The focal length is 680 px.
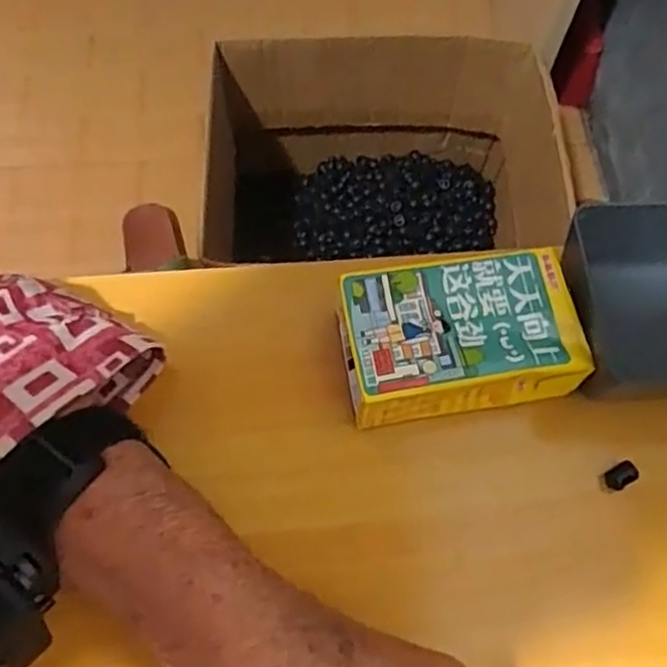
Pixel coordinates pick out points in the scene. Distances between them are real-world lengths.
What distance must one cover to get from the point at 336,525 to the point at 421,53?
1.980ft

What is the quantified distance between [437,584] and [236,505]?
3.78 inches

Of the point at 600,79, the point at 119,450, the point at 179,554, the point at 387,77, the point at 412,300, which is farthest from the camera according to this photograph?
the point at 600,79

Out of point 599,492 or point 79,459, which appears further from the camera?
point 599,492

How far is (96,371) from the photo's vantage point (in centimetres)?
28.5

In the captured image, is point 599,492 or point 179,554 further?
point 599,492

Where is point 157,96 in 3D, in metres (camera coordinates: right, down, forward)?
(-0.273, -0.370, 1.054)

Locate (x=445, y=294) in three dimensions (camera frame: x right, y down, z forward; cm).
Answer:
(5.2, -1.8, 31.4)

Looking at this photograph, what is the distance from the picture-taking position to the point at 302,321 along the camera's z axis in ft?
1.135

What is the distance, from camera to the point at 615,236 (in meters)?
0.340

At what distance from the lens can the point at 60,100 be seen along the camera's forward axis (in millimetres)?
1037

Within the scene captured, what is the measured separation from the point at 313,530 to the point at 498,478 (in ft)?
0.293

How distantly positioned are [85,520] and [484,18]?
1356 millimetres

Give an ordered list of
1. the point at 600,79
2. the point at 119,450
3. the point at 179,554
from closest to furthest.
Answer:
the point at 179,554, the point at 119,450, the point at 600,79

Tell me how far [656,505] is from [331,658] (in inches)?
7.18

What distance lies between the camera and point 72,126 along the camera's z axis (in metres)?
1.004

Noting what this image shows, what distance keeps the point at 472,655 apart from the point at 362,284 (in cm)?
16.6

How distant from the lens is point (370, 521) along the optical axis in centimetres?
31.5

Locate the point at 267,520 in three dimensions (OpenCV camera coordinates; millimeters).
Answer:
(-29, 83, 313)

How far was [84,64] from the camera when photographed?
1.039 metres

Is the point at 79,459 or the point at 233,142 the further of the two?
the point at 233,142

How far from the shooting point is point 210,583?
234 mm

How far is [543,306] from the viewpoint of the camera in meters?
0.314
